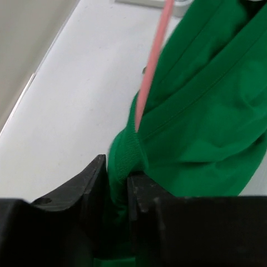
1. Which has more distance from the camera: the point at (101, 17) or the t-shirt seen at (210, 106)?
the point at (101, 17)
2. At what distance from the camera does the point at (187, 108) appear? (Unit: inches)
approx. 6.1 in
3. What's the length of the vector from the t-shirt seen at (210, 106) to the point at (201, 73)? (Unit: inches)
approx. 1.0 in
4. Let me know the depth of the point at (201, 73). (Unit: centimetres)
approx. 15.4 cm
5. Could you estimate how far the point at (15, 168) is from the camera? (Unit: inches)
approx. 18.3 in
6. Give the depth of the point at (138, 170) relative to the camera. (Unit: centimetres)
approx. 11.2 cm
